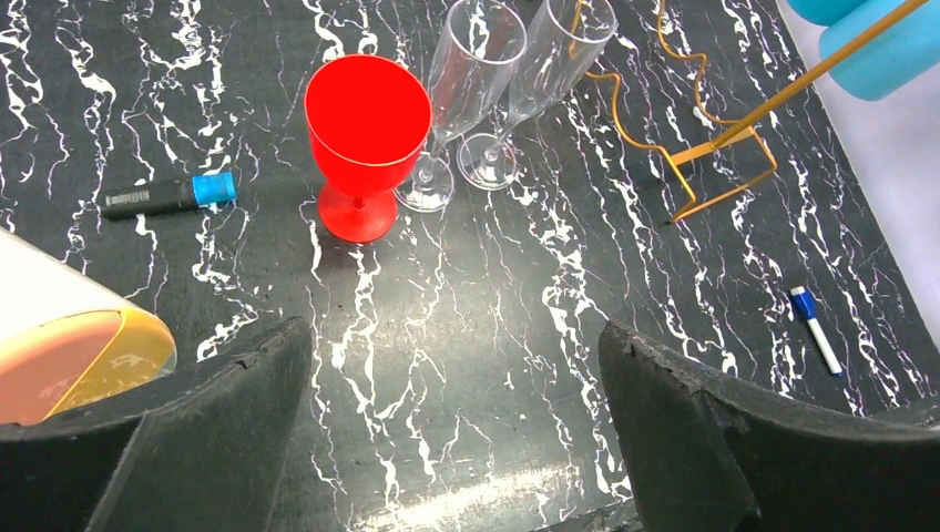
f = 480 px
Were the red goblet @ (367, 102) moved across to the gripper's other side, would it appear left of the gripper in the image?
no
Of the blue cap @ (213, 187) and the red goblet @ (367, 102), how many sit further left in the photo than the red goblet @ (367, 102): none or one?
one
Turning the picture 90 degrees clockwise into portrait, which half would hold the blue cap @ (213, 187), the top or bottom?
top
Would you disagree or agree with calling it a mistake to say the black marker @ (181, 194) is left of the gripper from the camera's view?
disagree
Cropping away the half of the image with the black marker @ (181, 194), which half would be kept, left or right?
right
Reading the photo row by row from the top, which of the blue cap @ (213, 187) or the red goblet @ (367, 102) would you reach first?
the red goblet
